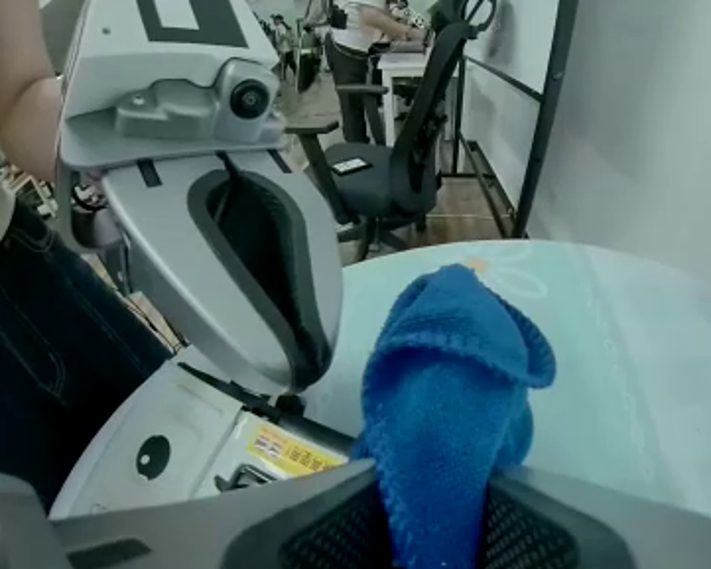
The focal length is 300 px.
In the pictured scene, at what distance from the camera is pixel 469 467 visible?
0.070 metres

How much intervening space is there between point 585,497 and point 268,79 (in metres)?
0.188

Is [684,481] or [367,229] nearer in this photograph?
[684,481]

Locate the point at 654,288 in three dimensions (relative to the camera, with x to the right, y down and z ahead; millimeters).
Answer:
(327, -2, 224)

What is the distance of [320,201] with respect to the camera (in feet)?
0.492

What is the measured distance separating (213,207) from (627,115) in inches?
38.56

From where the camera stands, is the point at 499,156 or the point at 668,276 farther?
the point at 499,156

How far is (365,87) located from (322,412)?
1422 millimetres

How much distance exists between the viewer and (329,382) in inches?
9.07

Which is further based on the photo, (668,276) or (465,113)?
(465,113)

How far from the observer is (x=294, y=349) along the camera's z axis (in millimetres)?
103

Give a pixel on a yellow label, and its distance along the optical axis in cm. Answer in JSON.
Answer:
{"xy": [284, 453], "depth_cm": 12.0}

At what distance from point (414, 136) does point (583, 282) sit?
0.757 meters

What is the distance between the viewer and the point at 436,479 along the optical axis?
0.070 metres

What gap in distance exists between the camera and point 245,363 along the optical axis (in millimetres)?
95

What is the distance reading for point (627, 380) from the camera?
168mm

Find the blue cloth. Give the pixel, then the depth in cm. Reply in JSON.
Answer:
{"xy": [452, 386], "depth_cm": 7.9}

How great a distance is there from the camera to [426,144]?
957mm

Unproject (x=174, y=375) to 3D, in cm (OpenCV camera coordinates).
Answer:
(-10.5, 4.9, 16.2)
